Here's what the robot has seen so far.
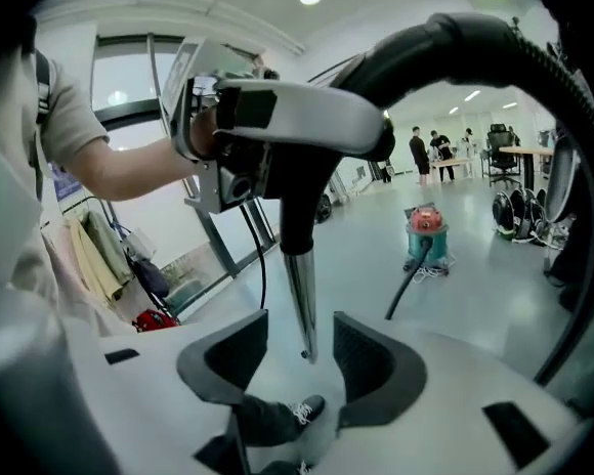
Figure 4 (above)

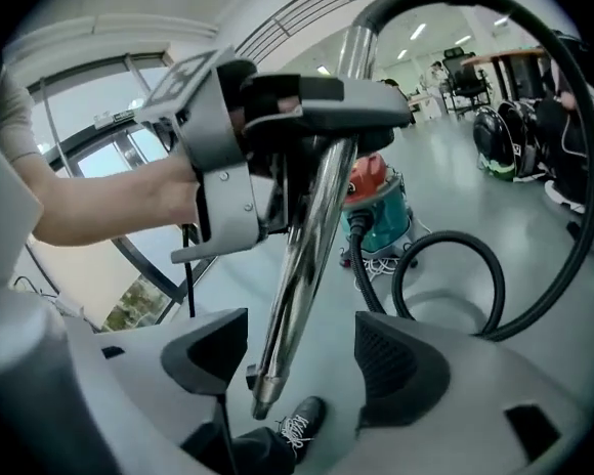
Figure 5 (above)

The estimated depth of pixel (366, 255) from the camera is 0.66 m.
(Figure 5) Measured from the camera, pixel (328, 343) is 0.52 m away.
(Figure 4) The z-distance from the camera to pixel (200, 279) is 1.86 m.
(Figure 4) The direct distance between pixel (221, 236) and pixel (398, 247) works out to 2.22 m.
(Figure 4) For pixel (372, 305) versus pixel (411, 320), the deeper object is pixel (372, 305).
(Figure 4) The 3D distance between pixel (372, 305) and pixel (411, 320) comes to 0.28 m.
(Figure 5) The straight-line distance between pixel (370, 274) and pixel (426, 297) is 0.25 m.
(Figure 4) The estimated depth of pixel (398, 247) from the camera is 1.45 m.
